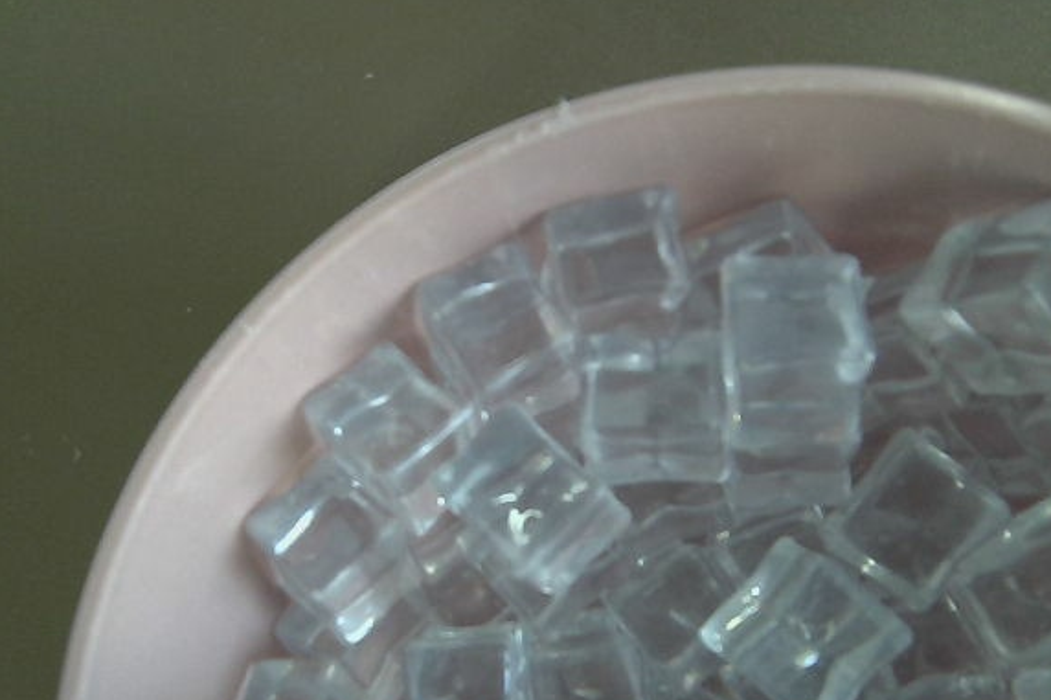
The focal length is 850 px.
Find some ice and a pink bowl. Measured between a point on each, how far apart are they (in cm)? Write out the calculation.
Ice: at (917, 513), depth ≈ 14.3 cm
Pink bowl: at (884, 155), depth ≈ 12.7 cm
Gap across the image ≈ 5.7 cm
Depth gap = 14.3 − 12.7 = 1.6 cm
Distance = √(gap across the image² + depth gap²) = √(5.7² + 1.6²) = 5.9 cm
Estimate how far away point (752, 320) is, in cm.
13.4
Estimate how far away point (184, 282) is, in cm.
22.1
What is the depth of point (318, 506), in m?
0.145
